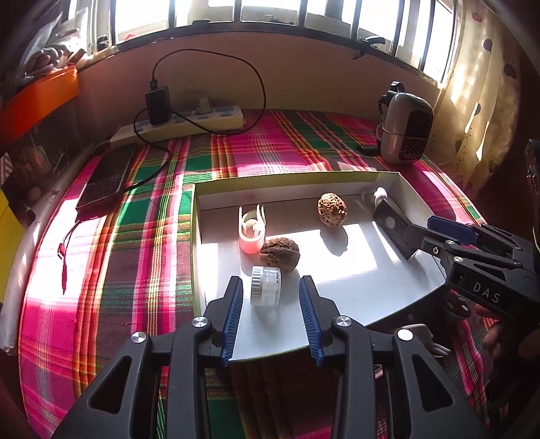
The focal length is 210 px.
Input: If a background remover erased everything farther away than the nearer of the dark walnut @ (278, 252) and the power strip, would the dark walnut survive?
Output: Yes
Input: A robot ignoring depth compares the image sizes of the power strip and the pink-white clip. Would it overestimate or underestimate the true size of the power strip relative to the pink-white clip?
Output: Underestimate
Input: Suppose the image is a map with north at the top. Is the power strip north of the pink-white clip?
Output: Yes
